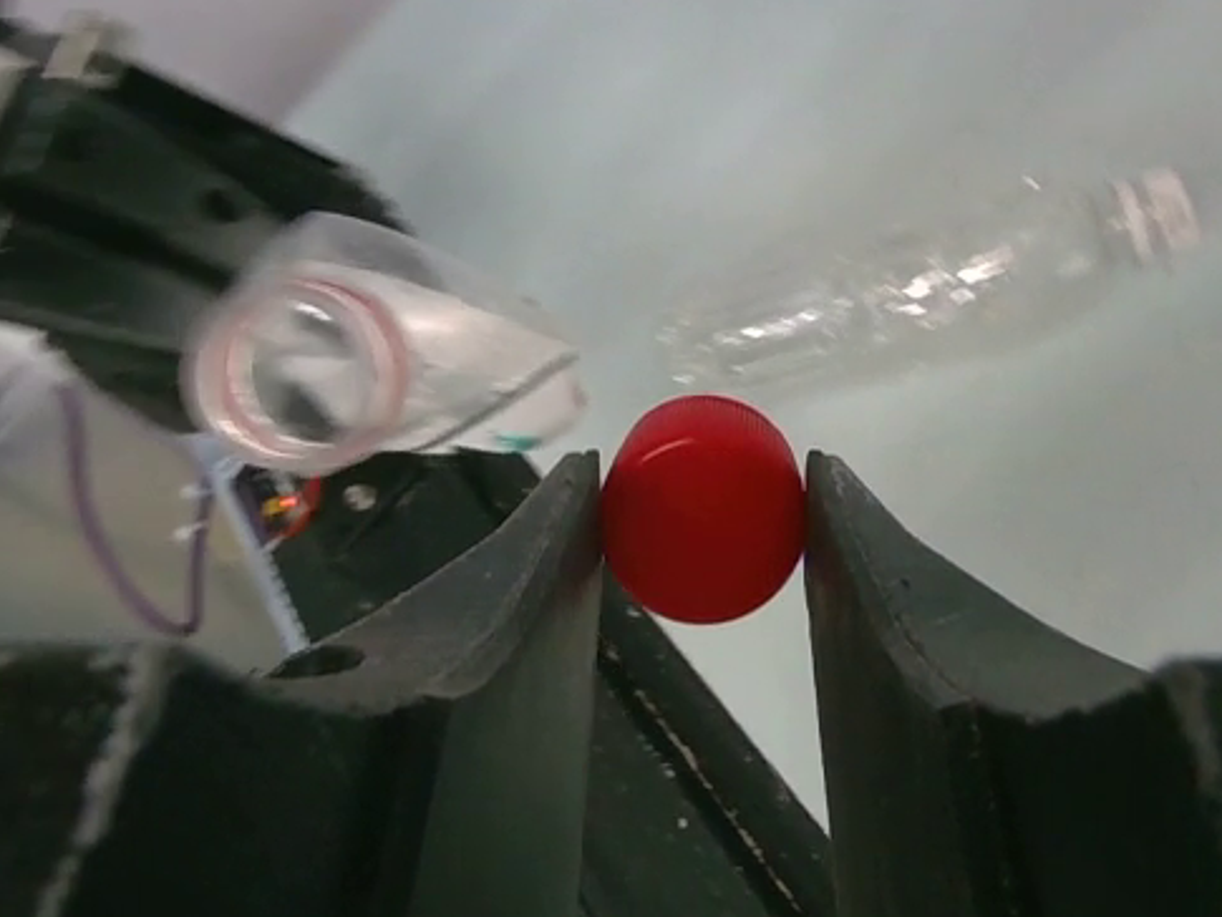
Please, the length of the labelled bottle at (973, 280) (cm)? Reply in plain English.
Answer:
The span of the labelled bottle at (973, 280) along its longest direction is 23.7 centimetres.
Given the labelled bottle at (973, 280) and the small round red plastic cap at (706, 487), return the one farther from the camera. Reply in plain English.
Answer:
Of the labelled bottle at (973, 280) and the small round red plastic cap at (706, 487), the more distant from the viewpoint is the labelled bottle.
